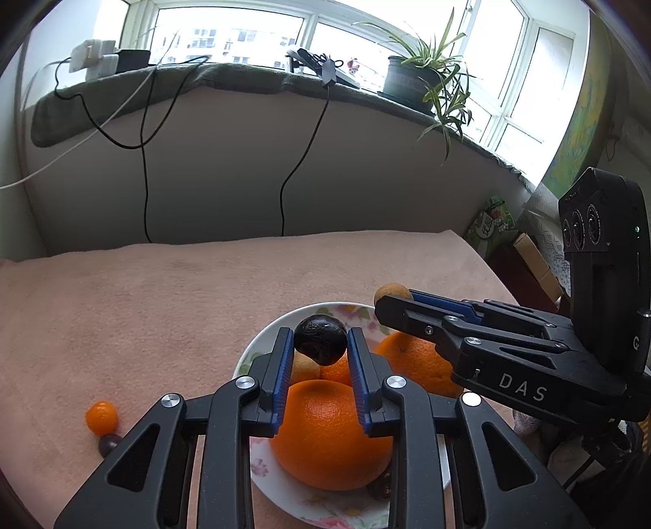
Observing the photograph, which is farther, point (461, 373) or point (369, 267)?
point (369, 267)

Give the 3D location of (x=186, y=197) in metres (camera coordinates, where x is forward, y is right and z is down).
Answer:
(0.338, -0.208, -0.114)

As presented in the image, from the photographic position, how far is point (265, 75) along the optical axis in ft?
0.873

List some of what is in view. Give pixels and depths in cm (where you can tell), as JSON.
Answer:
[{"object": "potted plant", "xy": [427, 81]}, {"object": "small dark fruit", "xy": [108, 444]}, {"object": "dark wrinkled round fruit", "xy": [320, 340], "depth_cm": 11.7}]

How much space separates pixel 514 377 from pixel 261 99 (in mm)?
388

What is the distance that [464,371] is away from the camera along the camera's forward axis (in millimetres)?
79

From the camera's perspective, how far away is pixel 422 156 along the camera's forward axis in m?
0.470

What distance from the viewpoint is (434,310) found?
0.402ft

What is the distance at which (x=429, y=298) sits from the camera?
0.152 m

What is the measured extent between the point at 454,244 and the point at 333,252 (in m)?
0.264

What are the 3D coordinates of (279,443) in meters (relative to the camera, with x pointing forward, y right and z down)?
(0.106, -0.022, 0.090)

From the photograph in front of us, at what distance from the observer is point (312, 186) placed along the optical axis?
420mm

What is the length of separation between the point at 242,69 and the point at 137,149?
0.607 ft

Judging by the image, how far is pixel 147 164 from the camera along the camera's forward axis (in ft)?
0.898

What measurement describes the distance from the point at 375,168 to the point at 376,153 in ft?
0.108

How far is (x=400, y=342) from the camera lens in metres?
0.159

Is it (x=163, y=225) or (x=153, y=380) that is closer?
(x=153, y=380)

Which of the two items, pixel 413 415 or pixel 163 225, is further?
pixel 163 225
